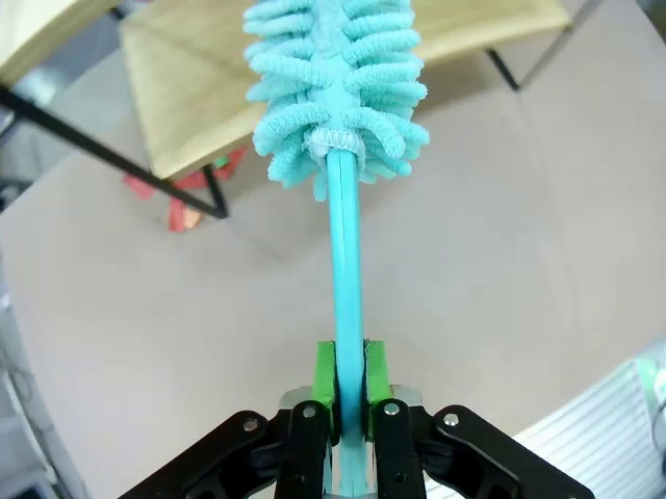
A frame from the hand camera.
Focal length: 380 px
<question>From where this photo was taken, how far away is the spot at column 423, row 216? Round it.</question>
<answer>Close to 16 in.</answer>
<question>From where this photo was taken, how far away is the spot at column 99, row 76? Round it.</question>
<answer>Close to 52 in.</answer>
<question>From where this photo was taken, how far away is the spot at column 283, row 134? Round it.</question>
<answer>Close to 5 in.</answer>
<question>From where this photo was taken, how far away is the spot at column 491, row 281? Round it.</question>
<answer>Close to 16 in.</answer>
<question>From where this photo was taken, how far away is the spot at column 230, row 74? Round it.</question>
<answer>Close to 11 in.</answer>
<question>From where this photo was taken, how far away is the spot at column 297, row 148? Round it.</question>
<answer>Close to 5 in.</answer>
